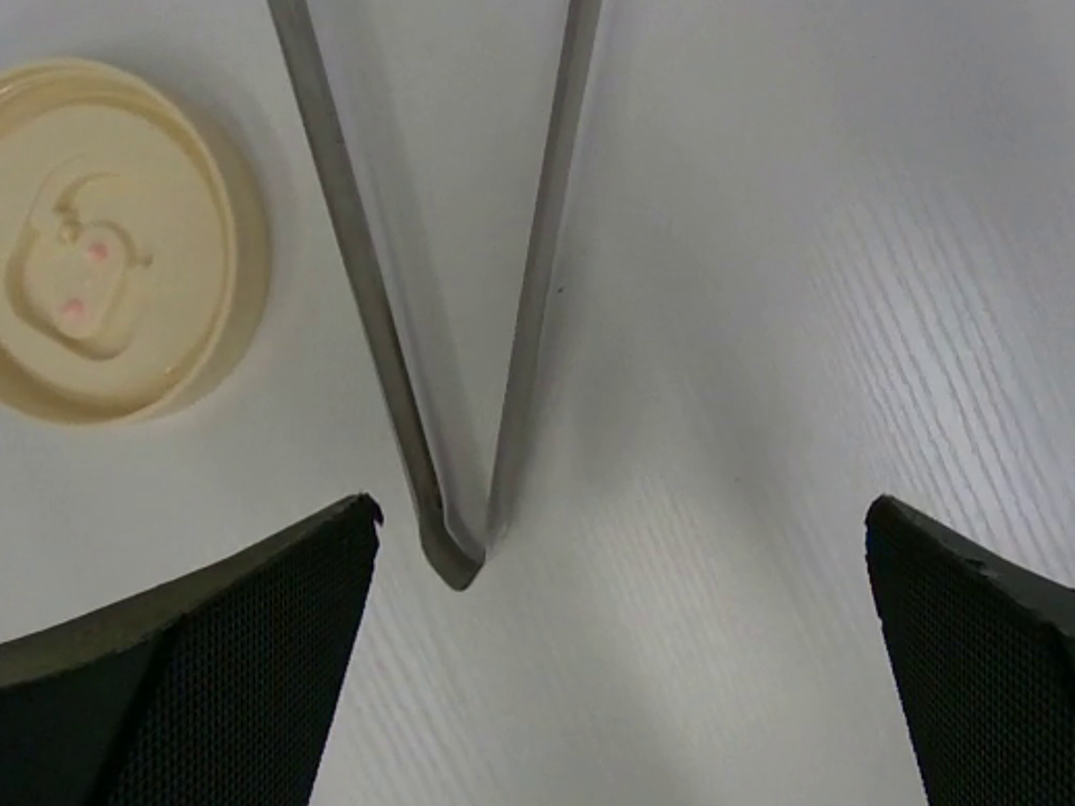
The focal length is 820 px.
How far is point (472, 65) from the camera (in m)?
0.250
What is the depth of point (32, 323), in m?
0.270
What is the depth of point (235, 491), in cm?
27.4
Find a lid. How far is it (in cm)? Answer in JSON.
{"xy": [111, 221], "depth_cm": 26.5}
